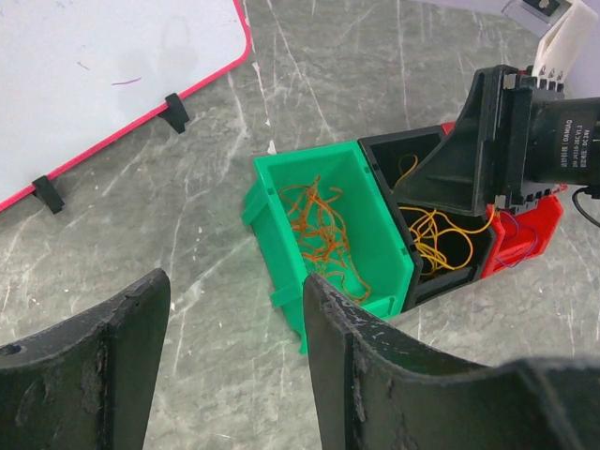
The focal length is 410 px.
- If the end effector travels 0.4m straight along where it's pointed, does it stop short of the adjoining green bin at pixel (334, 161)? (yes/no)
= No.
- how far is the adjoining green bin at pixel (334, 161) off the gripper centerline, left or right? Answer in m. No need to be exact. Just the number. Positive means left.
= -0.09
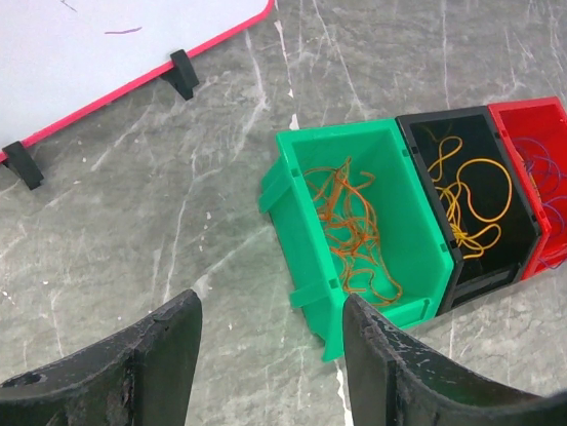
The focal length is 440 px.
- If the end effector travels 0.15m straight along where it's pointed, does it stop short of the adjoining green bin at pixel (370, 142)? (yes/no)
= Yes.
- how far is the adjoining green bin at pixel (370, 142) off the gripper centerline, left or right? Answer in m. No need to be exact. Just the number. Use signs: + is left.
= -0.08
